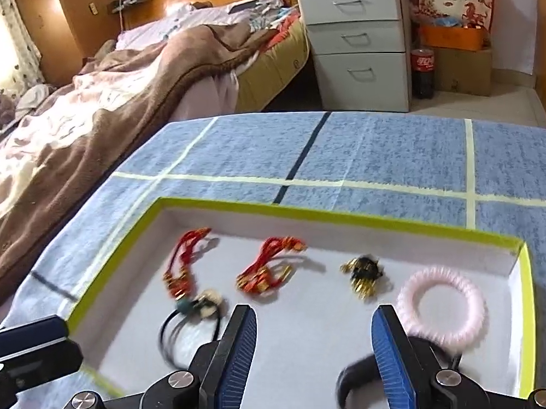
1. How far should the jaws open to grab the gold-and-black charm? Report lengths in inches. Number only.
0.8
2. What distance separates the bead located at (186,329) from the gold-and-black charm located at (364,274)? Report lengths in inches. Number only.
4.8
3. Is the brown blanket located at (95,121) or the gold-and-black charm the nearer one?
gold-and-black charm
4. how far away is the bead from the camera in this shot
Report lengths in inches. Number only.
8.1
